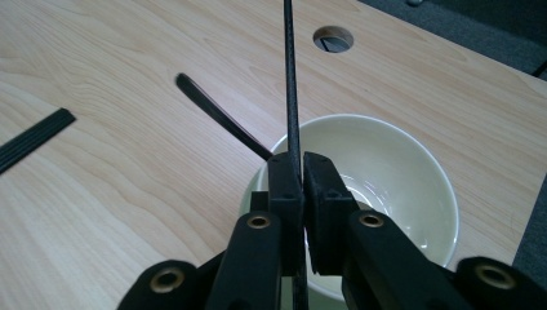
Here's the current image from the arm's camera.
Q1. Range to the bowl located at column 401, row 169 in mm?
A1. 202 mm.

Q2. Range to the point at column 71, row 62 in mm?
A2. 324 mm.

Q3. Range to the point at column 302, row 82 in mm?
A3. 308 mm.

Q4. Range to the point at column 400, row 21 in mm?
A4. 357 mm.

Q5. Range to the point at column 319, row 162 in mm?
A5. 102 mm.

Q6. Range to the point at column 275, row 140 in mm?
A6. 273 mm.

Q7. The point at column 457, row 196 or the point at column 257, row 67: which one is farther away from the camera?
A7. The point at column 257, row 67.

